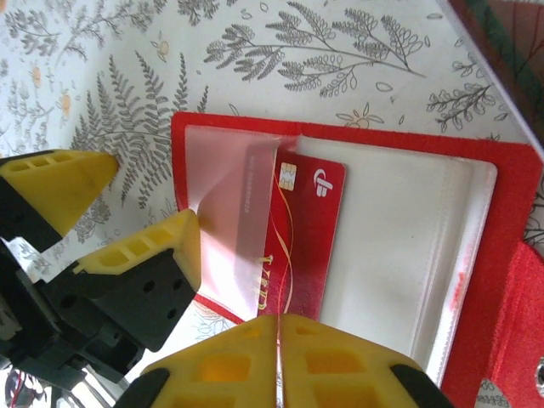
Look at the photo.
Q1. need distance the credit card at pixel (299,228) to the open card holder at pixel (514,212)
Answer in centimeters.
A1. About 7.9 centimeters.

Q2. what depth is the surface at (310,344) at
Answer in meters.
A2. Approximately 0.072 meters.

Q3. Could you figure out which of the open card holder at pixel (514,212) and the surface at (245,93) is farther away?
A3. That's the surface at (245,93).

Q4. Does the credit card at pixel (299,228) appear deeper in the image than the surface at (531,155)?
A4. Yes.

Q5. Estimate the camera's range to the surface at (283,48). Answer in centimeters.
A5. About 14.8 centimeters from the camera.

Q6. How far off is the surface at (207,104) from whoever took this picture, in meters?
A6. The camera is 0.177 meters from the surface at (207,104).

